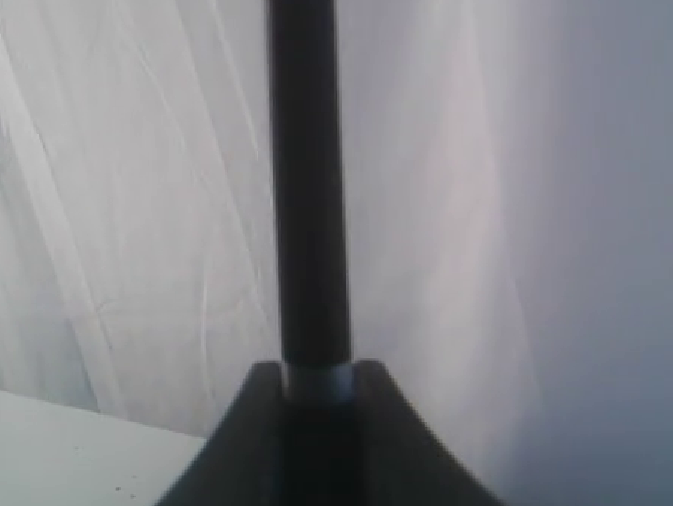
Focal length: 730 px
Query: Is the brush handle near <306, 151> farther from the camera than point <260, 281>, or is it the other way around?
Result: My answer is point <260, 281>.
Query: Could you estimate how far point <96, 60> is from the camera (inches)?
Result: Estimated at 27.6 inches.
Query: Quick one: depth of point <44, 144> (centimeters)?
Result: It's about 80.7 centimeters away.
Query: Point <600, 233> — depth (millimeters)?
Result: About 451 millimeters.
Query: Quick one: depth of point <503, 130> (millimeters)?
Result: About 468 millimeters from the camera.
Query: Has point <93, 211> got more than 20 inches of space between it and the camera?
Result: Yep
